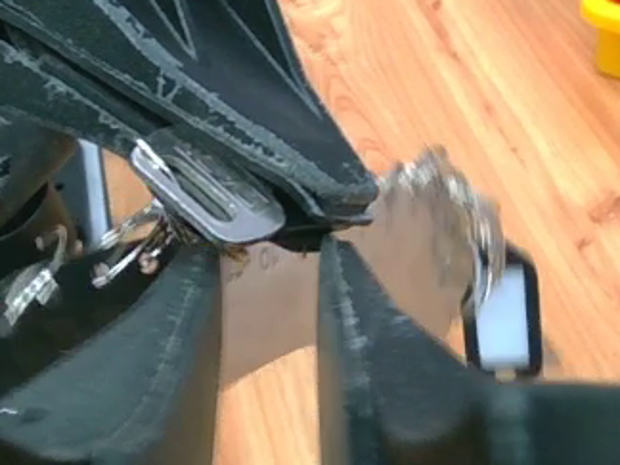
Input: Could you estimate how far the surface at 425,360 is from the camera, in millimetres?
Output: 91 millimetres
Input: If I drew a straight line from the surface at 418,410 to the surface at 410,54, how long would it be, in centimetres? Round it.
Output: 51 centimetres
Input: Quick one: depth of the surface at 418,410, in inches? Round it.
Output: 3 inches
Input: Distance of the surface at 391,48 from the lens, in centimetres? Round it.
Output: 57 centimetres
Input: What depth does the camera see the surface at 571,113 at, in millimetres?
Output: 518 millimetres
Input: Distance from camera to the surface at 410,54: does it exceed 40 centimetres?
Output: yes
